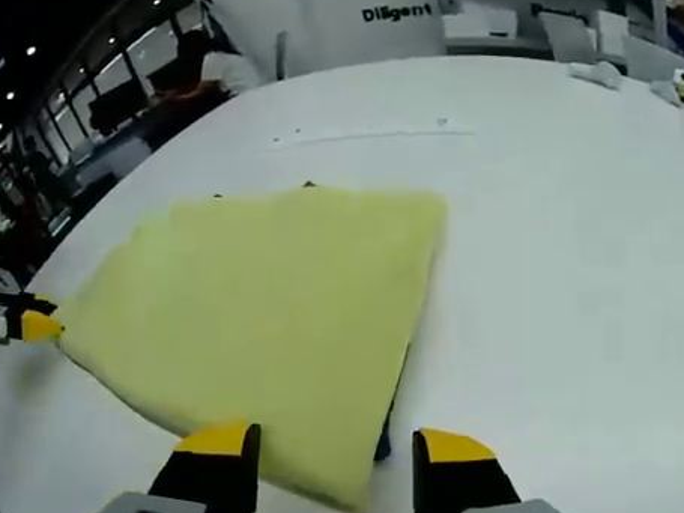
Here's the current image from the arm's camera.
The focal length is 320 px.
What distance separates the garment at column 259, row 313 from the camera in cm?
Approx. 18.8 cm
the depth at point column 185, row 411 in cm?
Approx. 14.7 cm
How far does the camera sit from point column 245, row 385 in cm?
Approx. 15.2 cm
